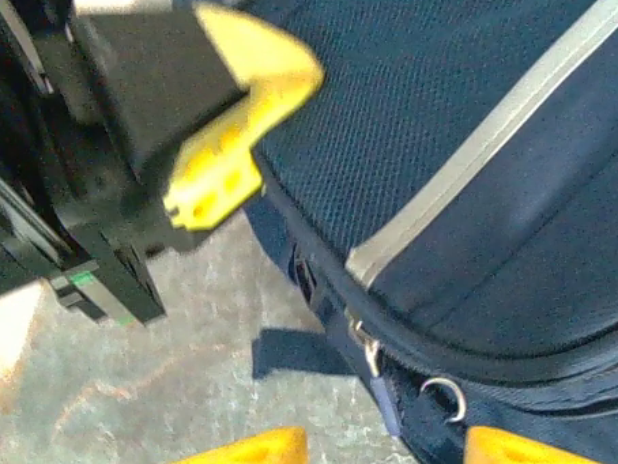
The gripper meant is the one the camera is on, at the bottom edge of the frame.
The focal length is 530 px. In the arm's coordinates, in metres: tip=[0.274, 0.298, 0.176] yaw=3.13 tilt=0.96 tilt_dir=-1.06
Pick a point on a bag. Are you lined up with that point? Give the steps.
Bag: pixel (537, 208)
Spot straight below the gripper: (615, 443)
Offset right in the image: about 0.020 m (measured parallel to the ground, though from here the point appears left of the landing spot)
Offset up in the image: about 0.052 m
Image right, in the arm's axes = (cos(yaw), sin(yaw)) = (cos(3.13), sin(3.13)) = (-1.000, 0.012)
Image up, in the arm's axes = (-sin(yaw), cos(yaw)) = (-0.012, -1.000)
Move = offset right * image right + offset up * image up = 0.020 * (-1.000, 0.012) + 0.052 * (-0.012, -1.000) = (-0.021, -0.052) m
New position = tip + move = (0.274, 0.298) + (-0.021, -0.052) = (0.253, 0.246) m
Distance to move = sqrt((-0.021)^2 + (-0.052)^2) = 0.056 m
Lined up (within 0.02 m)? 0.056 >= 0.02, so no
